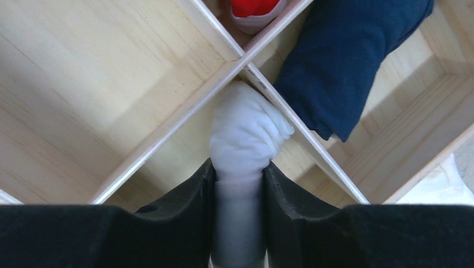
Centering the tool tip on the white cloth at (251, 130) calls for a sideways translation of 6 millimeters to the right.
